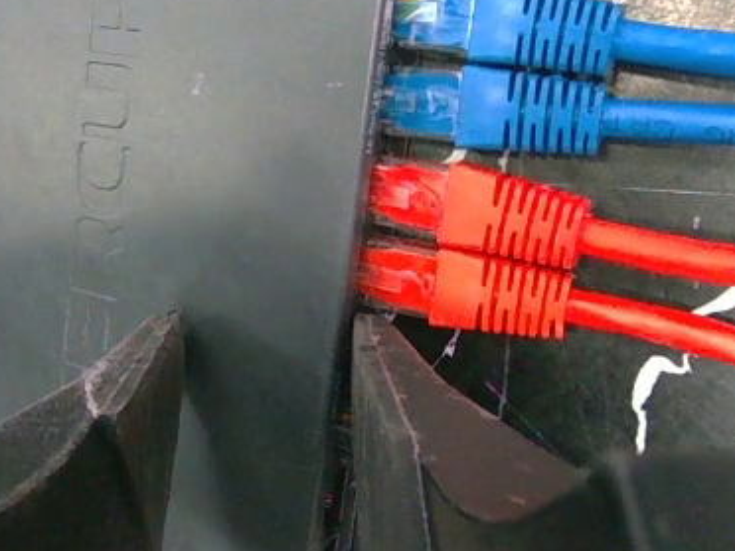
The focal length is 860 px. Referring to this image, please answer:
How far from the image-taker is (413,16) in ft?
0.442

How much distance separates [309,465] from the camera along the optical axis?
146mm

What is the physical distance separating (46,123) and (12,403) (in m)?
0.056

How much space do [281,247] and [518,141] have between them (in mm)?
42

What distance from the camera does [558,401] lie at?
0.154 meters

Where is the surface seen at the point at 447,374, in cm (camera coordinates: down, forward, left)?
(1.8, 16.1, -1.4)

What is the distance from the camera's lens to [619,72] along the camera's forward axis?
14.0 centimetres

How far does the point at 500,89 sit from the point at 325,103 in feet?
0.090

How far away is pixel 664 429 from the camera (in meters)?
0.149

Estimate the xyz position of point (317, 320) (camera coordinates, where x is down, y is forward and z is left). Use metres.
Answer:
(0.007, 0.141, 0.009)

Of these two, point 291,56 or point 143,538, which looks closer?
point 143,538

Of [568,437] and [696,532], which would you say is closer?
[696,532]

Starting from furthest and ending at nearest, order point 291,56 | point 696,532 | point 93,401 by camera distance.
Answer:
point 291,56, point 93,401, point 696,532

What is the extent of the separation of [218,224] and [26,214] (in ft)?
0.132

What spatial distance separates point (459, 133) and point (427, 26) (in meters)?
0.018

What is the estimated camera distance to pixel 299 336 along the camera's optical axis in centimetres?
14.3

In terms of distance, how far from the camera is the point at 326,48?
0.133m

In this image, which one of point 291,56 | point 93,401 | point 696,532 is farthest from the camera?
point 291,56

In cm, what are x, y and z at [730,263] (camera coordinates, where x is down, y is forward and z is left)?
(-0.2, 12.6, -5.2)

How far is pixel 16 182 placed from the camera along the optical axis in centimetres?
15.6

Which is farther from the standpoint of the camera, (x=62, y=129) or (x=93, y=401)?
(x=62, y=129)

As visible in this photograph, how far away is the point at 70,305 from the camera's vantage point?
0.513ft

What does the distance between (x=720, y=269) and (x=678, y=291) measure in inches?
0.64
